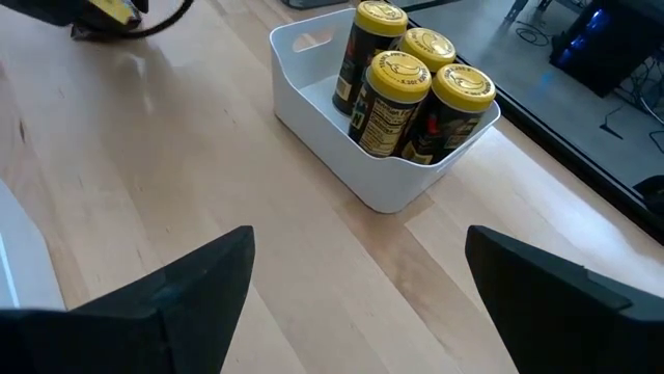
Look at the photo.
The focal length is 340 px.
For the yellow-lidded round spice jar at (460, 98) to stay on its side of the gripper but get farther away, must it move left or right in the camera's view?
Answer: right
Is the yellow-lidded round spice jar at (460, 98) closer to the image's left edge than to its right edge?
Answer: no
